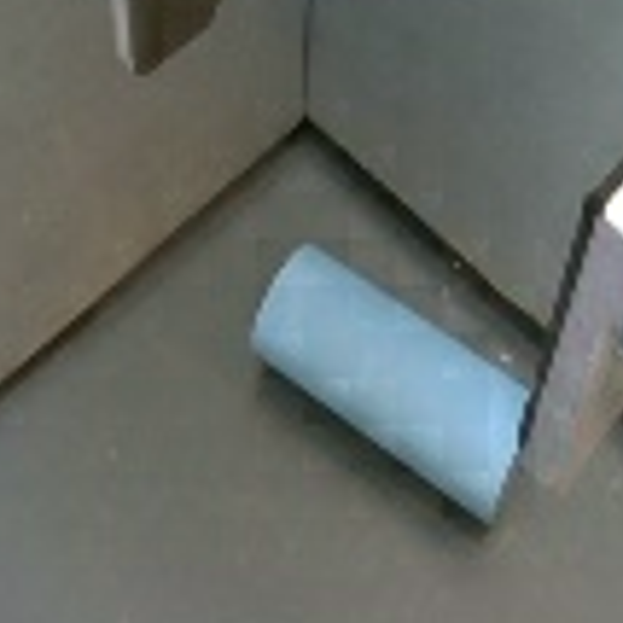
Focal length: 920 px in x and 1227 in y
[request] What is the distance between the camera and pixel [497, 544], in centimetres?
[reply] 31.9 centimetres
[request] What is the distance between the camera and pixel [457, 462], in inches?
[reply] 12.1 inches
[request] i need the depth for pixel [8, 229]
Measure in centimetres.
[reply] 34.0 centimetres
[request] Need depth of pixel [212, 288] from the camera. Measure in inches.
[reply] 14.7 inches
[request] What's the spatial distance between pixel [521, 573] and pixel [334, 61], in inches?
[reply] 7.4 inches
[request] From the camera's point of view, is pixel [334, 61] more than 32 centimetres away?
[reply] Yes
